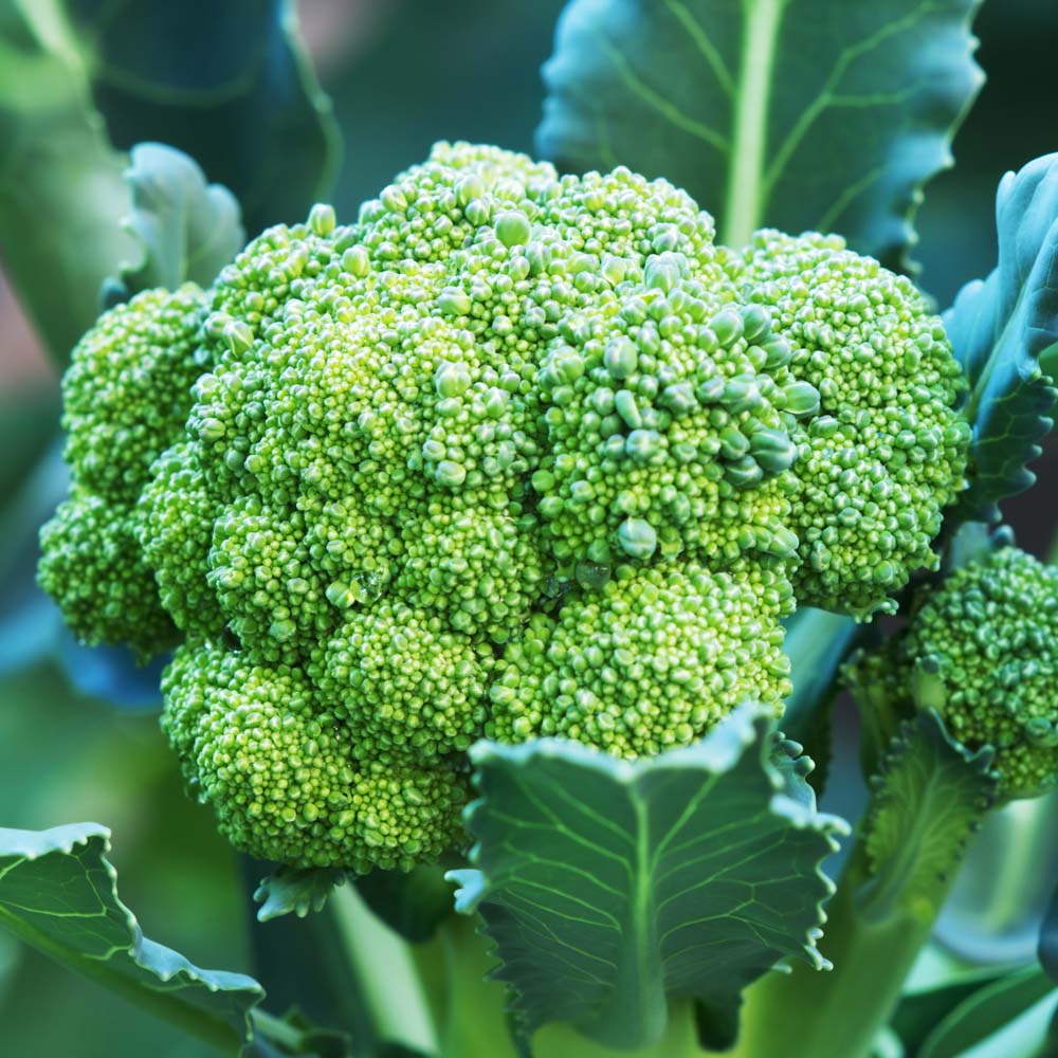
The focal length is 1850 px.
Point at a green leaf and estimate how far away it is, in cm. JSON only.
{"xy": [646, 873], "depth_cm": 22.7}
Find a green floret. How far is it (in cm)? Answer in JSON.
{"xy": [486, 486], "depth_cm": 24.3}
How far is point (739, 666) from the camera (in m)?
0.237
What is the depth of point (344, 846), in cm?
25.1
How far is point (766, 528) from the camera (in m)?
0.242
